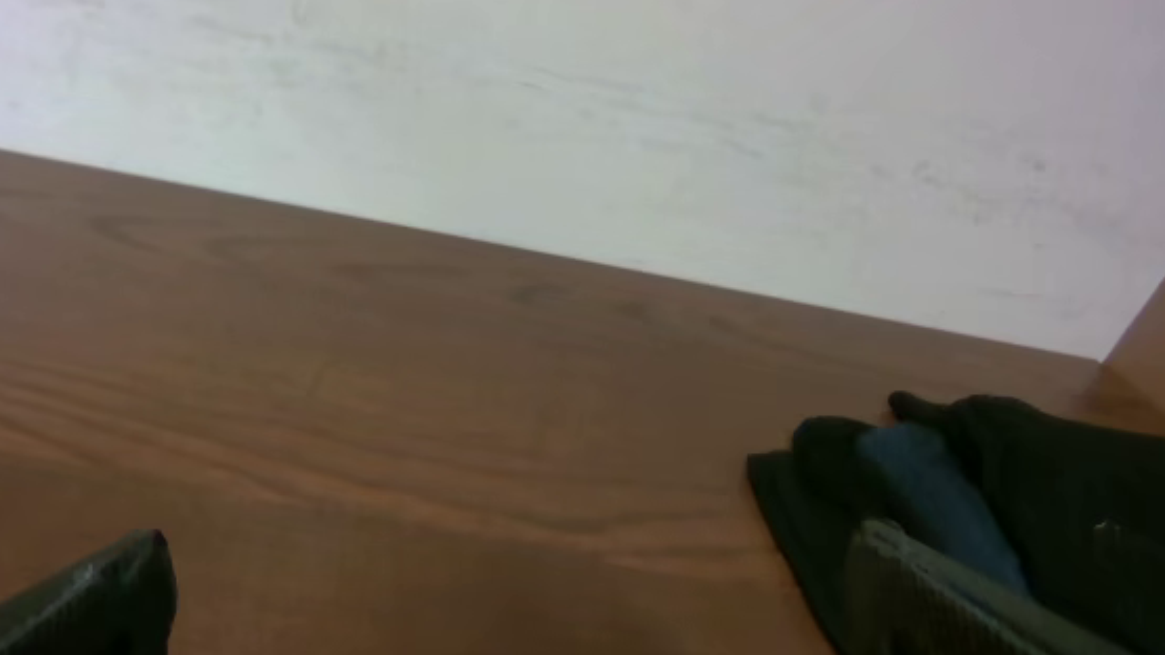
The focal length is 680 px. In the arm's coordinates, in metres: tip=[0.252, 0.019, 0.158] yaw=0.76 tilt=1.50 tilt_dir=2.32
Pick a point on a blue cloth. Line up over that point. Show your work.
Blue cloth: pixel (935, 500)
Spot straight below the gripper: below the image
Offset right in the image: about 0.258 m
Offset up in the image: about 0.215 m
Image right, in the arm's axes = (cos(yaw), sin(yaw)) = (cos(0.76), sin(0.76)) = (0.725, 0.689)
Image up, in the arm's axes = (-sin(yaw), cos(yaw)) = (-0.689, 0.725)
Move = offset right * image right + offset up * image up = 0.258 * (0.725, 0.689) + 0.215 * (-0.689, 0.725) = (0.039, 0.334) m
New position = tip + move = (0.252, 0.019) + (0.039, 0.334) = (0.291, 0.353) m
Distance to move = sqrt(0.039^2 + 0.334^2) = 0.336 m
Lined up before moving (within 0.02 m)? 0.336 >= 0.02, so no
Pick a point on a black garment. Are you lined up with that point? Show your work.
Black garment: pixel (1075, 481)
Spot straight below the gripper: below the image
Offset right in the image: about 0.353 m
Offset up in the image: about 0.236 m
Image right, in the arm's axes = (cos(yaw), sin(yaw)) = (cos(0.76), sin(0.76)) = (0.725, 0.689)
Image up, in the arm's axes = (-sin(yaw), cos(yaw)) = (-0.689, 0.725)
Move = offset right * image right + offset up * image up = 0.353 * (0.725, 0.689) + 0.236 * (-0.689, 0.725) = (0.093, 0.414) m
New position = tip + move = (0.252, 0.019) + (0.093, 0.414) = (0.345, 0.433) m
Distance to move = sqrt(0.093^2 + 0.414^2) = 0.424 m
Lined up (within 0.02 m)? 0.424 >= 0.02, so no
